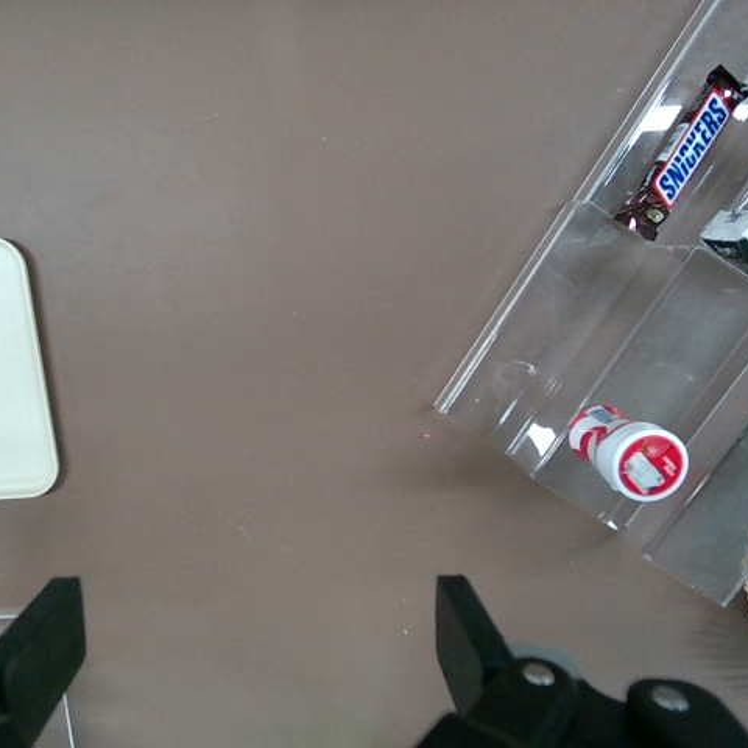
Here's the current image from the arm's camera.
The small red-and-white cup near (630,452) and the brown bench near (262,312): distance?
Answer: 0.331 meters
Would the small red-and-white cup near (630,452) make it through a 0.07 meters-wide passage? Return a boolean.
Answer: True
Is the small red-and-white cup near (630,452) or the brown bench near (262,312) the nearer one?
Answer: The small red-and-white cup
